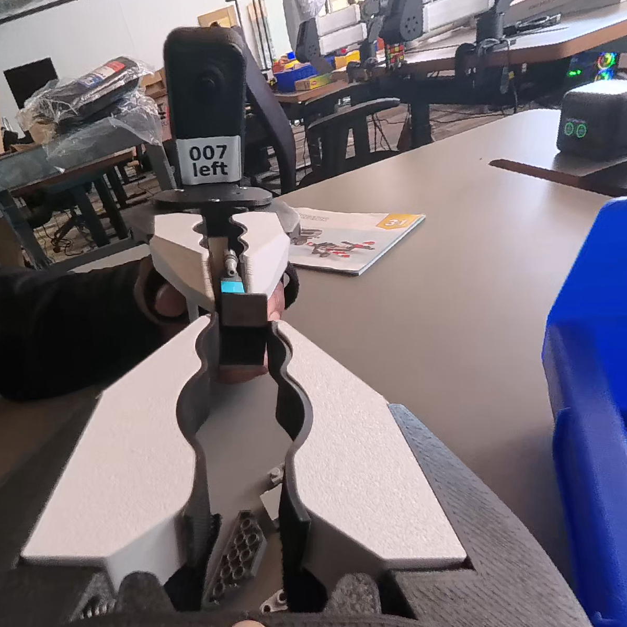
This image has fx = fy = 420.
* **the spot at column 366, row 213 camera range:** 535 millimeters
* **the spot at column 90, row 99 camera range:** 1510 millimeters
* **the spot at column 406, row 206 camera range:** 524 millimeters
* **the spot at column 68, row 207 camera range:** 2775 millimeters
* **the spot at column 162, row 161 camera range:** 1776 millimeters
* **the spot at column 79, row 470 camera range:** 69 millimeters
